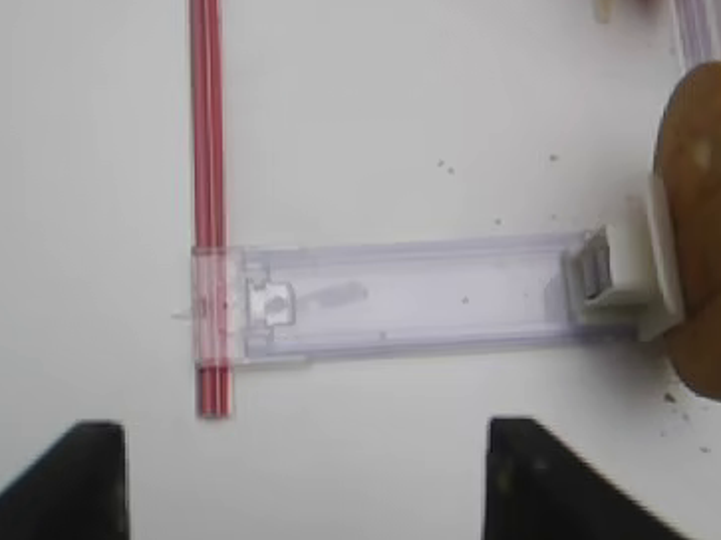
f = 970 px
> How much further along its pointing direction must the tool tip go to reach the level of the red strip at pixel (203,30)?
243 mm
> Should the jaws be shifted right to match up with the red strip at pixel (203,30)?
no
